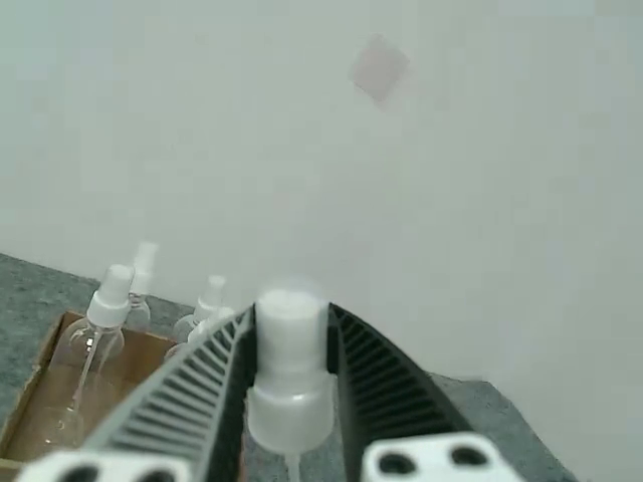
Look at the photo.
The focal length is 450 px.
nearer the camera, the spot at (378, 166) or the spot at (319, 47) - the spot at (319, 47)
estimated depth of the spot at (534, 252) - 72.8 cm
the spot at (126, 327) depth value - 37.1 cm
depth to the spot at (282, 441) - 13.3 cm
the spot at (127, 22) depth estimate - 43.8 cm
dist the spot at (127, 22) to the spot at (282, 441) - 44.4 cm
